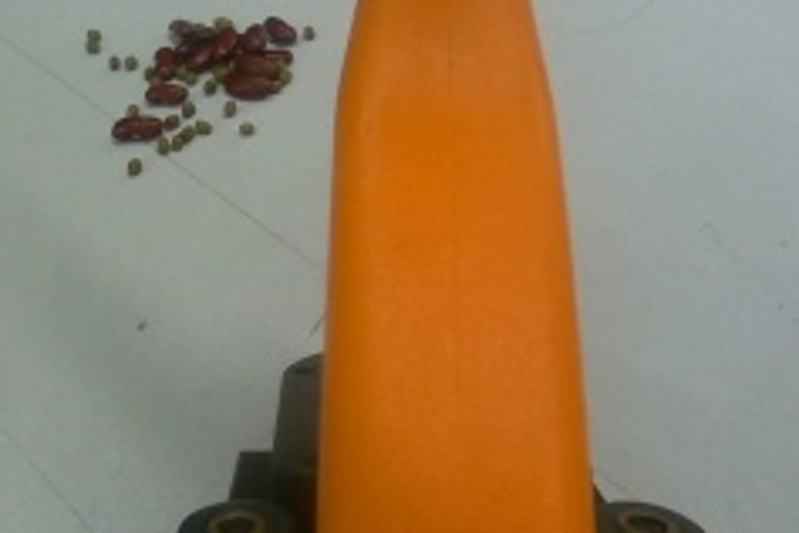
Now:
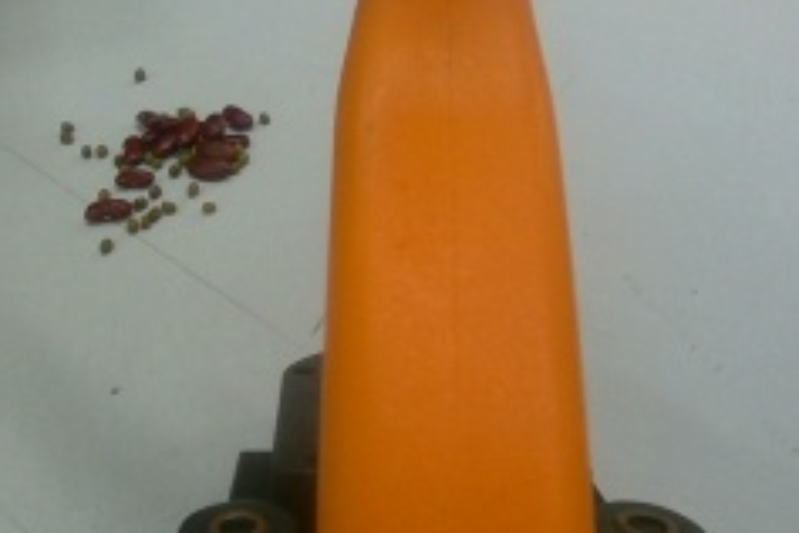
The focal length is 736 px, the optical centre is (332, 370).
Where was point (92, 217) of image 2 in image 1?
[120, 135]
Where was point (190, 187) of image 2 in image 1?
[227, 105]
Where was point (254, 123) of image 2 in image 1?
[298, 37]
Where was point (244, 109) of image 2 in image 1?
[287, 22]
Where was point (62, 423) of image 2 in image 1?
[84, 358]
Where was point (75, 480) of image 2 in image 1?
[98, 421]
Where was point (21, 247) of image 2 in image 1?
[43, 166]
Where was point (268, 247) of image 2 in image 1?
[310, 176]
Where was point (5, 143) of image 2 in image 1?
[26, 50]
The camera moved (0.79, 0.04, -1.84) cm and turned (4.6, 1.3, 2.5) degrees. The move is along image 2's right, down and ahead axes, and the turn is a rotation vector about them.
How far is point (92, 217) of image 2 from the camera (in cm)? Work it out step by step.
Same point in image 1: (120, 135)
Lens distortion: small
Without the rotation = (120, 135) rotated by (-4.6, -1.3, -2.5) degrees = (98, 207)
Shift in y = 207 - 217 = -10 px
Pixels from centre = 207 - 370 = -163 px
Depth = (focal length * move down - pixels from centre * move ahead) / shift = (736 * 0.04 - (-163) * (-1.84)) / (-10) = (29.44 - 299.92) / (-10) = -270.48 / (-10) = 27.0 cm
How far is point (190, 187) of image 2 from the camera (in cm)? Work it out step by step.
Same point in image 1: (227, 105)
Lens distortion: small
Without the rotation = (227, 105) rotated by (-4.6, -1.3, -2.5) degrees = (203, 174)
Shift in x = 203 - 190 = 13 px
Pixels from centre = 203 - 332 = -129 px
Depth = (focal length * move right - pixels from centre * move ahead) / shift = (736 * 0.79 - (-129) * (-1.84)) / 13 = (581.44 - 237.36) / 13 = 344.08 / 13 = 26.5 cm
